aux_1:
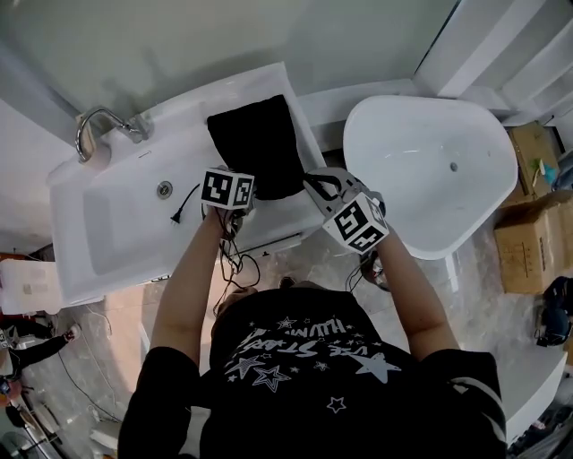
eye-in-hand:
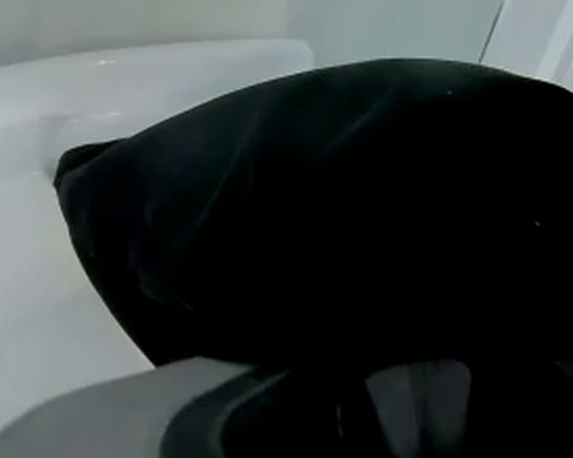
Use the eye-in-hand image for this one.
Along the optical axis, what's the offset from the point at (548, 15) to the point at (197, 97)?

-26.6 cm

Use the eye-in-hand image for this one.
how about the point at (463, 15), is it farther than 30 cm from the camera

Yes

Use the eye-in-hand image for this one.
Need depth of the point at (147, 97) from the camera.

29.1 cm

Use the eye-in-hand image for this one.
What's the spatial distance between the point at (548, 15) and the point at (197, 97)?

101.1 cm

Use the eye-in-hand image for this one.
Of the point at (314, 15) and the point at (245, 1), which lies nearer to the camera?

The point at (245, 1)

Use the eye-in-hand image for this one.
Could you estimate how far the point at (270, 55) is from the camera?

35.2 cm

